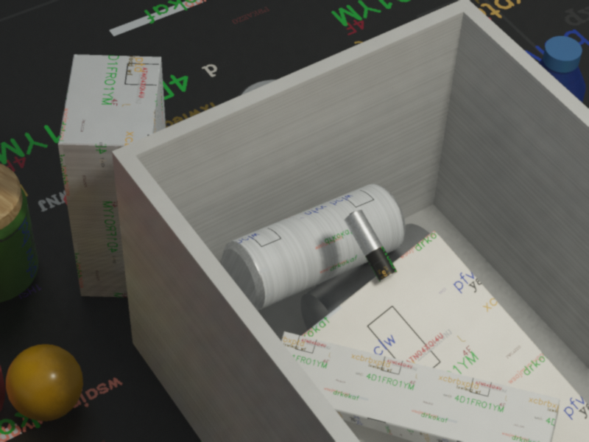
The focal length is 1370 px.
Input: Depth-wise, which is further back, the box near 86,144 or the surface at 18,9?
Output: the surface at 18,9
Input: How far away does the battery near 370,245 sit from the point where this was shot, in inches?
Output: approximately 36.9 inches
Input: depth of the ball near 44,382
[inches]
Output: approximately 39.2 inches
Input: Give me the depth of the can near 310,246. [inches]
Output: approximately 38.5 inches
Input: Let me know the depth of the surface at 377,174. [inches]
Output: approximately 43.4 inches
